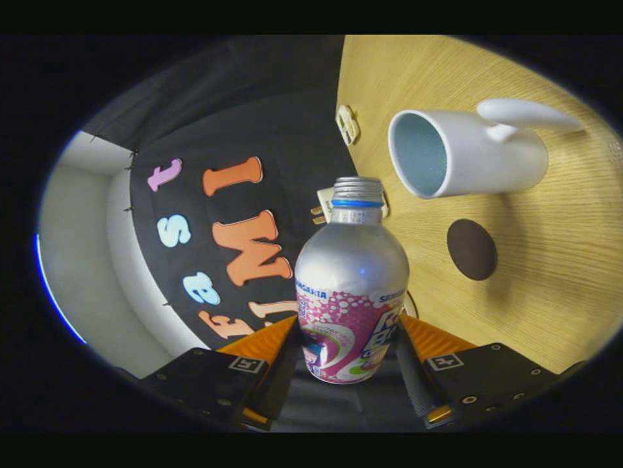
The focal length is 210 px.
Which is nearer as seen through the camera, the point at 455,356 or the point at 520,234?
the point at 455,356

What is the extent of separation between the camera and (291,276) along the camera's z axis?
0.892 m

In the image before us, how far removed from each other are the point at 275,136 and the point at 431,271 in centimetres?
73.7

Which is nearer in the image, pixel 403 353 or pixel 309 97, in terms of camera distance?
pixel 403 353

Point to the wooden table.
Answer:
[568, 273]

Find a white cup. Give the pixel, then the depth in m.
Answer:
(477, 156), 0.079 m

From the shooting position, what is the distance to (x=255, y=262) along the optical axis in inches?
34.43

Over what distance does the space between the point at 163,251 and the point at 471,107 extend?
1174 mm

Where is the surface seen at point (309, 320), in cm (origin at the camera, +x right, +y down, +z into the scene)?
(-0.2, 5.5, 10.8)

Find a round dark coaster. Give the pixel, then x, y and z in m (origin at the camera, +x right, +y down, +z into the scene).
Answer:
(472, 249), at (0.189, 0.020, 0.198)

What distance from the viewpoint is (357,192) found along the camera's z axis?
0.101 metres

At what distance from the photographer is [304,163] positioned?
2.500 ft

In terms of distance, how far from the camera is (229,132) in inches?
28.30

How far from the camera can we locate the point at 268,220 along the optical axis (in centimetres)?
82.4

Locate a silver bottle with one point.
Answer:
(352, 273)

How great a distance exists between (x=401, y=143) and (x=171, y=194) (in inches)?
38.01

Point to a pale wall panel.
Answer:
(80, 260)

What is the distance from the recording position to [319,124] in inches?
28.19

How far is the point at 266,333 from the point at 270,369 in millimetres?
37

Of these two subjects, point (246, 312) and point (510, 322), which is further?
point (246, 312)

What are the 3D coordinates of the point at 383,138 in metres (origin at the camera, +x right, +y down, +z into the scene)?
(0.126, -0.204, 0.339)

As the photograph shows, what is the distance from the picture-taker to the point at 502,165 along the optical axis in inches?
3.10
